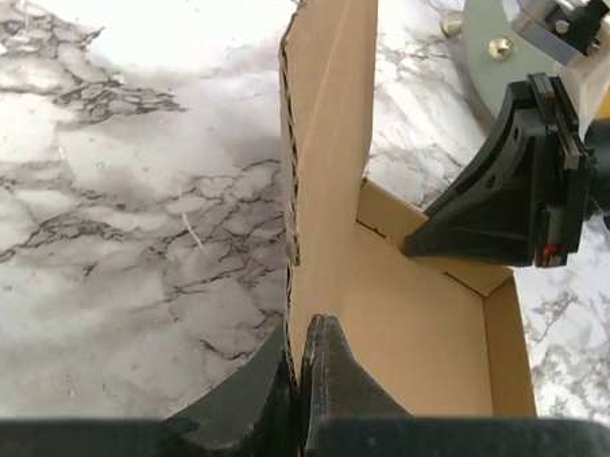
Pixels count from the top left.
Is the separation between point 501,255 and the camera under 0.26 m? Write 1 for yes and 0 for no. 0
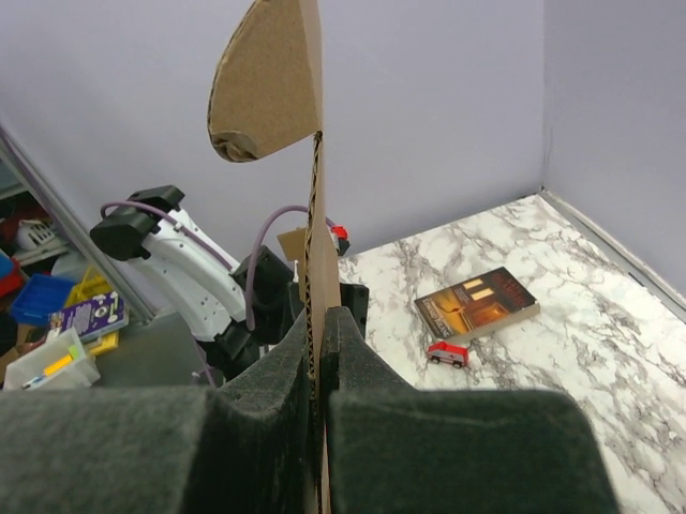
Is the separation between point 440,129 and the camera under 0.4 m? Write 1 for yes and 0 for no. 0
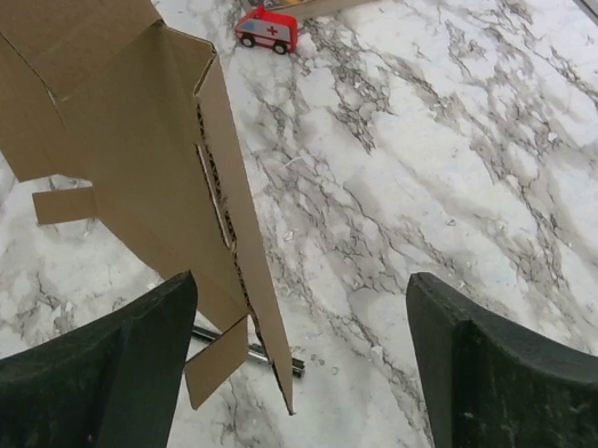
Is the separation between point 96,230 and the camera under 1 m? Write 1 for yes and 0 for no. 1
